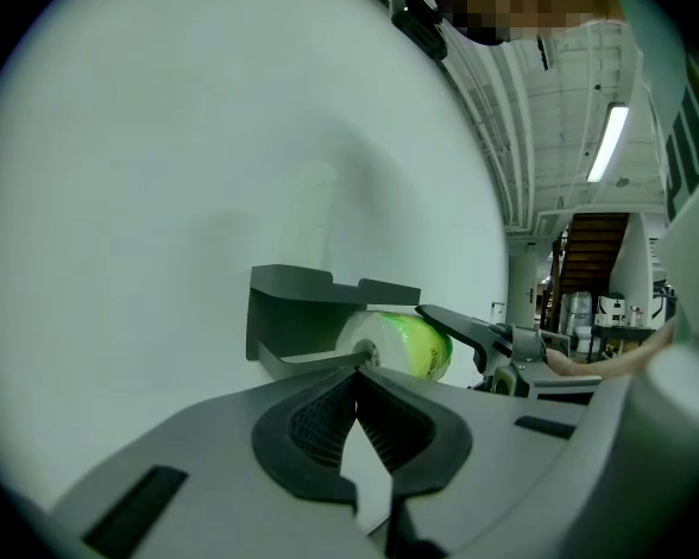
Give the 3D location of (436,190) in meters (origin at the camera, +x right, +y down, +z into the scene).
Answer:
(0.240, -0.246, 0.435)

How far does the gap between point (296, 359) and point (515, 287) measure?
3.817 metres

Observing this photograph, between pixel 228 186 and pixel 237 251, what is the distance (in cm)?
6.5

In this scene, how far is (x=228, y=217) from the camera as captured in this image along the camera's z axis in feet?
0.491

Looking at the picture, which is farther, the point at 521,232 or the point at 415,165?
the point at 521,232

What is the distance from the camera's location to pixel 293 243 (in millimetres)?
130

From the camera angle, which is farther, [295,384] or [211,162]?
[211,162]

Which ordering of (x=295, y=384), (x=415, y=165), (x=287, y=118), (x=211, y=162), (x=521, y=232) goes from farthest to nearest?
(x=521, y=232) > (x=415, y=165) > (x=287, y=118) > (x=211, y=162) > (x=295, y=384)

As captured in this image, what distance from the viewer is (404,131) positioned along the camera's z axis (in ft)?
1.089

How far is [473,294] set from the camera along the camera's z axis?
0.748 metres

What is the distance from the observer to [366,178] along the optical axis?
0.262 meters

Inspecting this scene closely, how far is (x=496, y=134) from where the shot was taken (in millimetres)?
1090

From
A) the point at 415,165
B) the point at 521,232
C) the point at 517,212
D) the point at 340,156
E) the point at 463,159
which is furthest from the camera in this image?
the point at 521,232

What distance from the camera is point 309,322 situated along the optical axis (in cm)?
21.2

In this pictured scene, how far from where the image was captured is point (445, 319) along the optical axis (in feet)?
0.538

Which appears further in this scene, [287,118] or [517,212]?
[517,212]

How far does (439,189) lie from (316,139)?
1.293ft

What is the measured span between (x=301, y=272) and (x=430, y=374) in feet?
0.427

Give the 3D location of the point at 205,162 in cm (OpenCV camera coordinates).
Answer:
(-13.9, -11.0, 12.7)

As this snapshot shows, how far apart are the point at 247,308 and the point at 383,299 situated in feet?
0.433

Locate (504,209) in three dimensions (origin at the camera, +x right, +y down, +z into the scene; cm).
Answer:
(244.1, -109.8, 217.4)

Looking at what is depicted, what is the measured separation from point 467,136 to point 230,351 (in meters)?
1.500

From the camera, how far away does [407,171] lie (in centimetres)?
33.7
